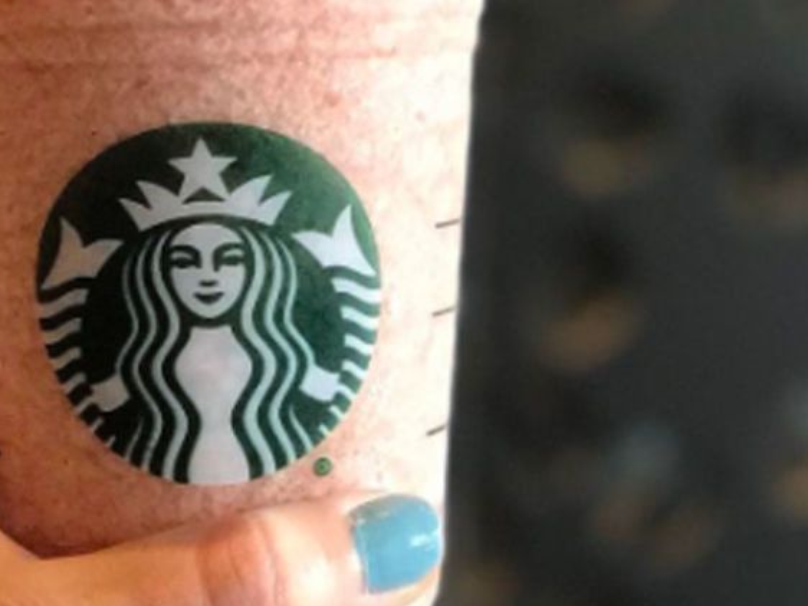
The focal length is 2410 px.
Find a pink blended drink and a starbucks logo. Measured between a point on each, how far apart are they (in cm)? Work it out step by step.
Pink blended drink: at (197, 210), depth ≈ 35.6 cm
Starbucks logo: at (210, 299), depth ≈ 35.6 cm
Offset across the image ≈ 1.3 cm
Depth offset = 35.6 − 35.6 = 0.0 cm
Distance = √(offset across the image² + depth offset²) = √(1.3² + 0.0²) = 1.3 cm
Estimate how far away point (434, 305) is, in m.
0.381
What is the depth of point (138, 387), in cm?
36.0
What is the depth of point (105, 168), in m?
0.359
